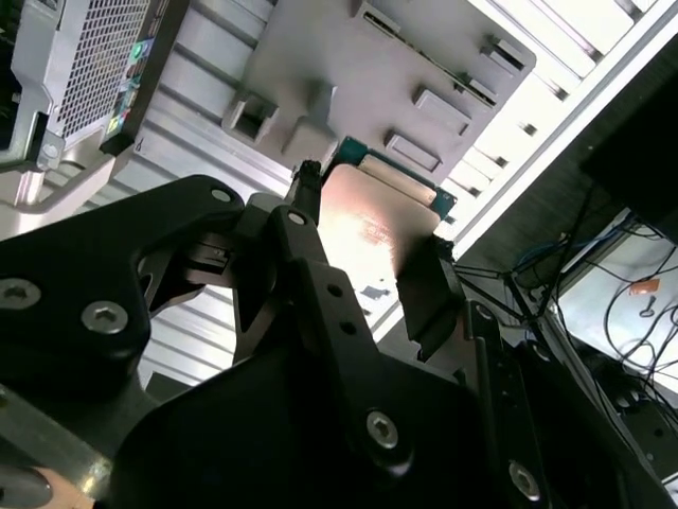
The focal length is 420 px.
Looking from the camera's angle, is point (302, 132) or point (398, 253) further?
point (302, 132)

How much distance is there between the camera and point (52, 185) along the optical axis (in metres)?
0.29

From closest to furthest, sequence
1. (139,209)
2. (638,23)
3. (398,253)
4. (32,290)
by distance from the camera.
(32,290) < (139,209) < (398,253) < (638,23)

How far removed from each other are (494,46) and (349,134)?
144 millimetres

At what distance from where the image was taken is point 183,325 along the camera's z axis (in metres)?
0.55

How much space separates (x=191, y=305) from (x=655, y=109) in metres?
1.32

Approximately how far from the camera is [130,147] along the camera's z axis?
39.9cm

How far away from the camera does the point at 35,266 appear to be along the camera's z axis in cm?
6.5

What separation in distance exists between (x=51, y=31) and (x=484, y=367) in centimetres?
25.4

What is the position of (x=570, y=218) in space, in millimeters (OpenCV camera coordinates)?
(790, -114, 1414)

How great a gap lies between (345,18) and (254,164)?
16.1cm

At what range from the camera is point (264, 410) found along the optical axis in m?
0.07

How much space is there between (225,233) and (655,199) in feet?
4.09

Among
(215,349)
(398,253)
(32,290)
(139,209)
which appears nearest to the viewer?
(32,290)

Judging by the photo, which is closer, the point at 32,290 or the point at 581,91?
the point at 32,290

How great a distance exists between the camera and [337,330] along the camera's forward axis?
0.250ft

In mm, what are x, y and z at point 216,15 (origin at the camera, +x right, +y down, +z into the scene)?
(-103, -203, 356)

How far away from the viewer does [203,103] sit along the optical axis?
39.7 cm

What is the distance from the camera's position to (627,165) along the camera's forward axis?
1.16 meters

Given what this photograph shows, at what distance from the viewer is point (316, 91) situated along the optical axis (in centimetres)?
37.3

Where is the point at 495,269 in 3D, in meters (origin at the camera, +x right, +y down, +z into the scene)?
(0.579, 0.063, 1.539)

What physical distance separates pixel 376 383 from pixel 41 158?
28.6 cm

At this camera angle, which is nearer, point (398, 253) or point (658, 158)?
point (398, 253)
